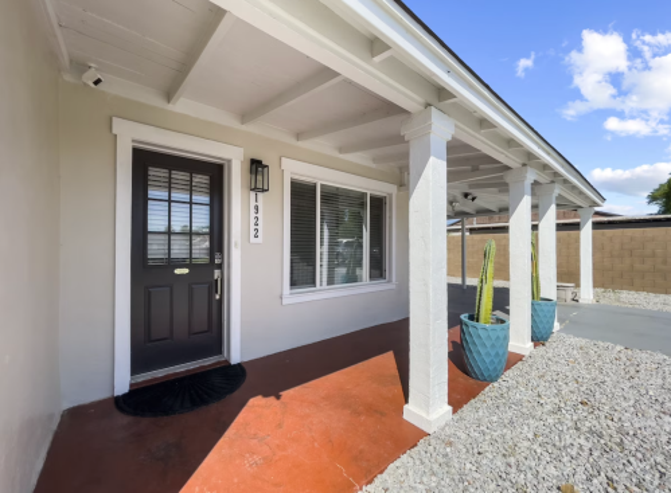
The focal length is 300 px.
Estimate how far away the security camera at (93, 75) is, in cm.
230.3
